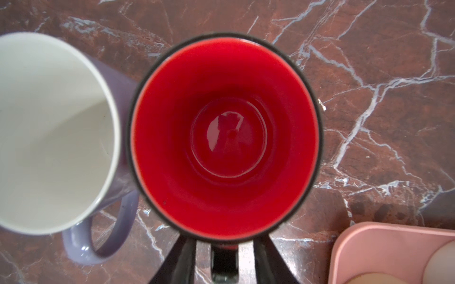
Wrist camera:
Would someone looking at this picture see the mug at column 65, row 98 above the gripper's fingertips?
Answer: yes
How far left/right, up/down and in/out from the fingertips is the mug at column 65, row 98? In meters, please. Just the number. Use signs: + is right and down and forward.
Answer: [-0.107, -0.064, 0.048]
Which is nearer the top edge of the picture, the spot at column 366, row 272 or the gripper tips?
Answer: the gripper tips
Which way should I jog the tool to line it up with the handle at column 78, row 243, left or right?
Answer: left
